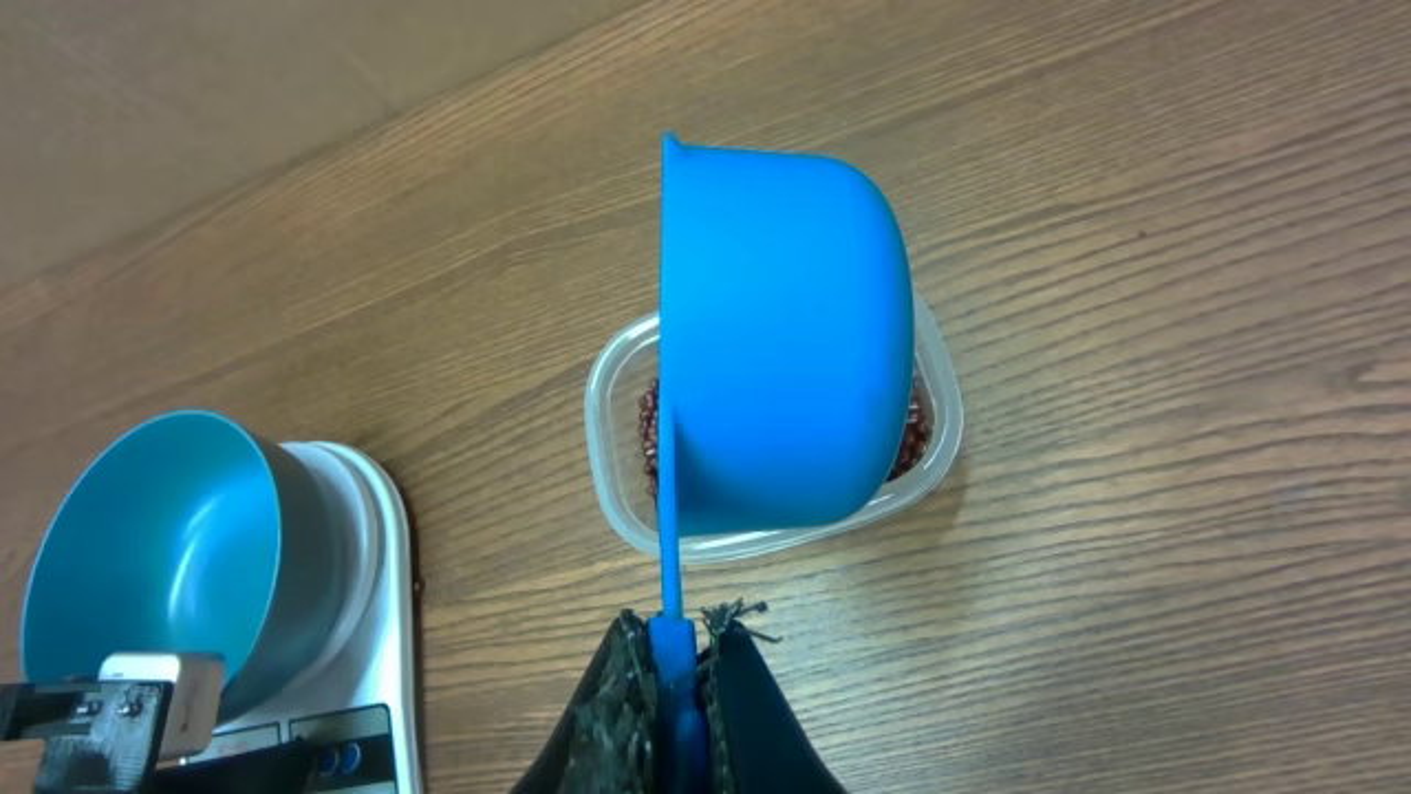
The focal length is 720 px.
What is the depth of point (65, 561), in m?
0.381
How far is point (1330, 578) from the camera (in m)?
0.287
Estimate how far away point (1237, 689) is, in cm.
28.6
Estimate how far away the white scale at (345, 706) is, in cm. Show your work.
Physical size: about 14.9 cm
Edges: (313, 742), (383, 473)
Size in the image = sqrt((383 - 313)^2 + (742 - 473)^2) = 278 px
Distance = focal length * physical size / size in the image = 720 * 14.9 / 278 = 38.6 cm
